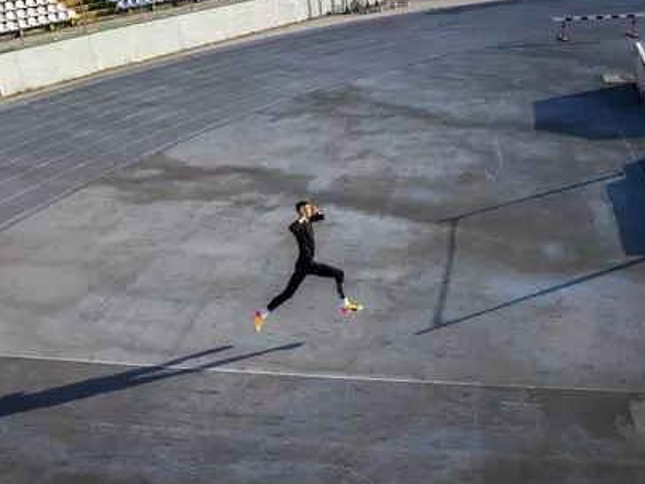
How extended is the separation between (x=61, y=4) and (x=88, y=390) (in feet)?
81.0

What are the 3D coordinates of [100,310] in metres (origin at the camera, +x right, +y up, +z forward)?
(-3.27, -1.00, 10.79)

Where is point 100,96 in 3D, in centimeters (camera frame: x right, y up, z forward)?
(-709, 461, 2363)

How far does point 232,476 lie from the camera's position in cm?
742

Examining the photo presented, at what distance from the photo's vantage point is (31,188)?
1600 cm

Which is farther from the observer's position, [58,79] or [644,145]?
[58,79]

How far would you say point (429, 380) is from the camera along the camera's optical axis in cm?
875

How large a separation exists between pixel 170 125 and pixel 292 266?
9715 millimetres

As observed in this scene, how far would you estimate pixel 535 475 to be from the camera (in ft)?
23.5

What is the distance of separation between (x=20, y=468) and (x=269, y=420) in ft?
8.77

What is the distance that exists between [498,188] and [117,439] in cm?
916

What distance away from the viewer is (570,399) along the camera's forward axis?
8.24 meters

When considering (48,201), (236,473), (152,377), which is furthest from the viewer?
(48,201)

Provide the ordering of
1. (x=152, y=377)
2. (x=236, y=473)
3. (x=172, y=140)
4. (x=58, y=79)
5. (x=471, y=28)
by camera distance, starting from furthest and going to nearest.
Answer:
(x=471, y=28), (x=58, y=79), (x=172, y=140), (x=152, y=377), (x=236, y=473)

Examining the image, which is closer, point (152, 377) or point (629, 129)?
point (152, 377)

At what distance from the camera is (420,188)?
48.1ft

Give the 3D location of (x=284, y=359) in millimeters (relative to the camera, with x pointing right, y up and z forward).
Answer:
(-492, -1511, 9358)

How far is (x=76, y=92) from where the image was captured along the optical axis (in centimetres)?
2446

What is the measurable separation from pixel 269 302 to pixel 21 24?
21077 mm

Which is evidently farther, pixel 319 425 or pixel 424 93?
pixel 424 93

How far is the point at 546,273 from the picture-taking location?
36.5 ft

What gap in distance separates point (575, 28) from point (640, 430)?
1023 inches

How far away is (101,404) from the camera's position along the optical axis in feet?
28.5
